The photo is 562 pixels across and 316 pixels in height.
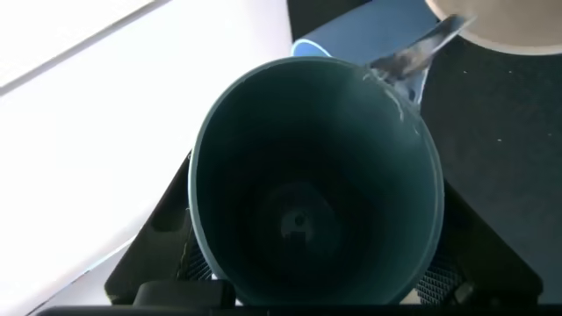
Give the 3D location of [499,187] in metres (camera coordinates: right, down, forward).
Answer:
(0.210, 0.029, 0.263)

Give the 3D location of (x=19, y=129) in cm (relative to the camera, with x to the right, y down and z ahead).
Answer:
(-40.6, -4.4, 44.6)

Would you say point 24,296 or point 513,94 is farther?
point 24,296

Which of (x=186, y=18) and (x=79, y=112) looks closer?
(x=186, y=18)

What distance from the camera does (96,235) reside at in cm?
64.5

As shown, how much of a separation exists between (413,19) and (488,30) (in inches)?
4.92

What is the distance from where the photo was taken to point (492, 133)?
0.774ft

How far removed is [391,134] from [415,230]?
33 mm

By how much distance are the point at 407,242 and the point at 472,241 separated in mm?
17

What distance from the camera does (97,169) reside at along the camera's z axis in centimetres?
53.0

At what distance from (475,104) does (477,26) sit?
0.154 metres

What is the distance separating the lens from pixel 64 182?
527 millimetres

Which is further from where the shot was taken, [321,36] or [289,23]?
[289,23]

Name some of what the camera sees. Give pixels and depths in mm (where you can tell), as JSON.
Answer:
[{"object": "wider teal-green cup", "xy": [262, 132]}, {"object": "light blue cup", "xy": [360, 39], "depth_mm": 201}, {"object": "cream-beige cup", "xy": [515, 21], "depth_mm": 104}]

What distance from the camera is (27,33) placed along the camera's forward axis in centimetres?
36.9

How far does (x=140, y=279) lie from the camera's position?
2.80 inches

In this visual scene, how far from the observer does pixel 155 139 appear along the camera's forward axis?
517mm

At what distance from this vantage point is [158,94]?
0.468 m
